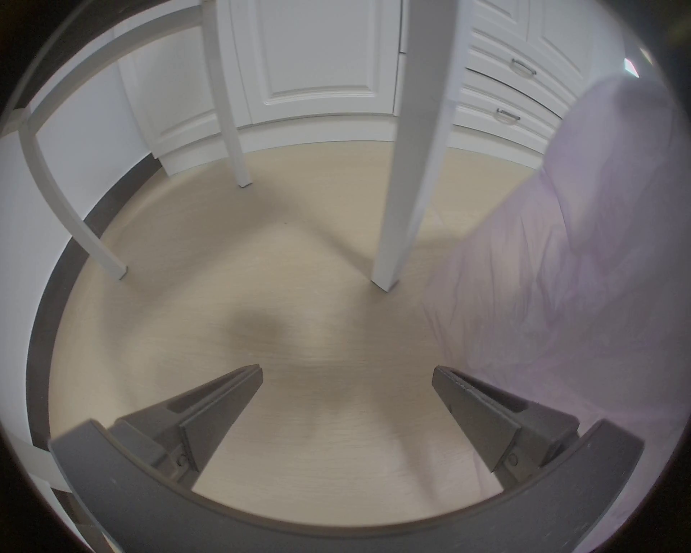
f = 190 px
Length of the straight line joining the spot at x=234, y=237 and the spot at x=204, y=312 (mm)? Around 128 millimeters.
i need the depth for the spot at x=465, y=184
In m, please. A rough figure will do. Around 0.36 meters.
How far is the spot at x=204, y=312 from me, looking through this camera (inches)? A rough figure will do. Around 8 inches.
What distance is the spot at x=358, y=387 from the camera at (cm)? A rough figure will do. Around 15 centimeters.
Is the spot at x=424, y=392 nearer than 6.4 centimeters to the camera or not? No.
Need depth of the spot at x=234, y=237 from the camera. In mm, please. Around 264 millimeters.
